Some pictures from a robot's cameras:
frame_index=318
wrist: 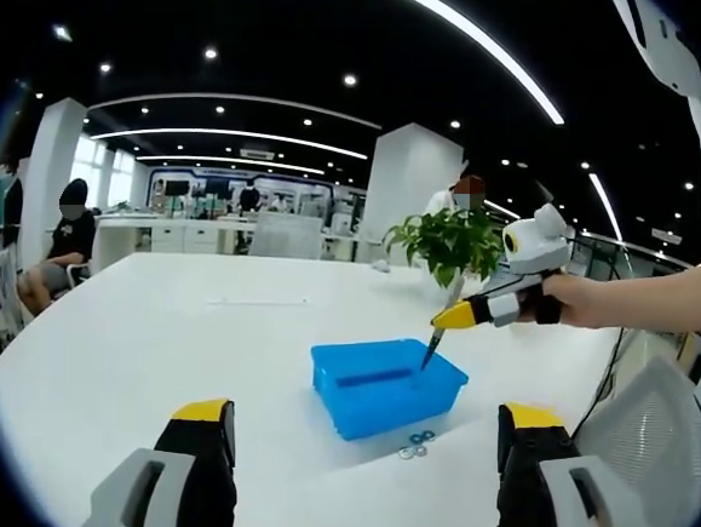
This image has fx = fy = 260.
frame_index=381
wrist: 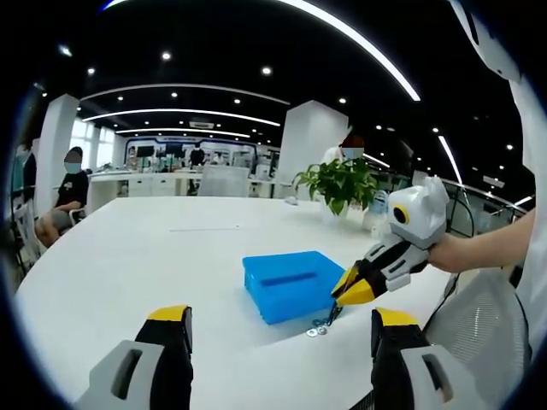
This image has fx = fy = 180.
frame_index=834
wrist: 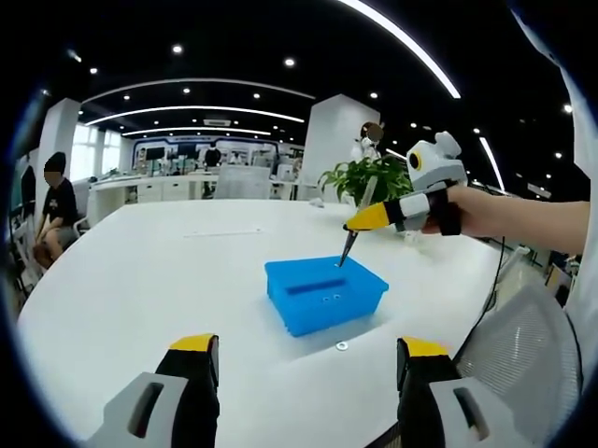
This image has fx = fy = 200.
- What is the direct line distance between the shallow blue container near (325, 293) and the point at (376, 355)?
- 14.7 centimeters
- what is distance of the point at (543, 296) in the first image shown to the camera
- 21.9 centimeters
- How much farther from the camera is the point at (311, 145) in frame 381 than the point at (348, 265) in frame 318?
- 182.3 centimeters
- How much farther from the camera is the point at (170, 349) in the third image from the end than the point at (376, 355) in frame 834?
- 8.5 centimeters
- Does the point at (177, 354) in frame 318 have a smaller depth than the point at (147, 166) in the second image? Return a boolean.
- true
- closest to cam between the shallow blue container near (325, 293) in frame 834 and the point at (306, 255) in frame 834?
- the shallow blue container near (325, 293) in frame 834
